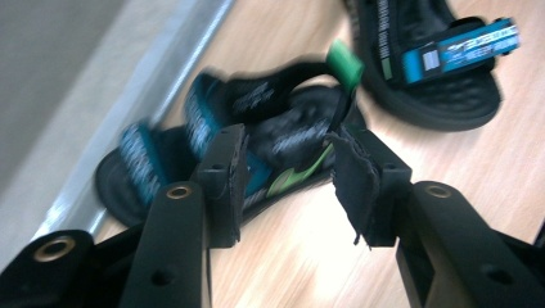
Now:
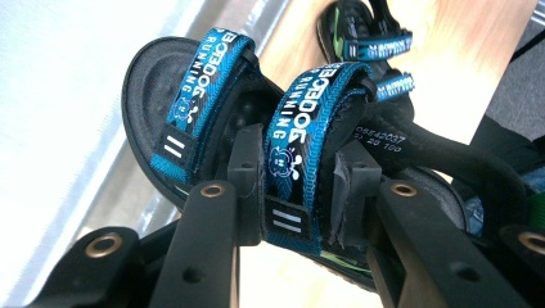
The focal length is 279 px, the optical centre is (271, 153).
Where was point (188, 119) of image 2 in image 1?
moved
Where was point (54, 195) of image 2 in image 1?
out of view
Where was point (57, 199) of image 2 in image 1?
out of view
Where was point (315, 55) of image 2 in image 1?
[327, 0]
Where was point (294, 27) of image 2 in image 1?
out of view
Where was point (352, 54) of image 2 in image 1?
out of view
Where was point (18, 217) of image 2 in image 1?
out of view
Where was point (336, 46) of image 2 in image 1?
out of view
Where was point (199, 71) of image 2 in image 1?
moved
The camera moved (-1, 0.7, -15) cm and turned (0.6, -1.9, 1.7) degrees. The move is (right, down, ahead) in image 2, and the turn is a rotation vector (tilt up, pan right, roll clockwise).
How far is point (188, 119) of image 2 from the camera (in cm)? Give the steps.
Match in image 1: it moved, so can't triangulate
Estimated depth: about 11.7 cm
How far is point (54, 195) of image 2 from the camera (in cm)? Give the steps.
Match in image 1: out of view, so can't triangulate
Estimated depth: about 37.2 cm
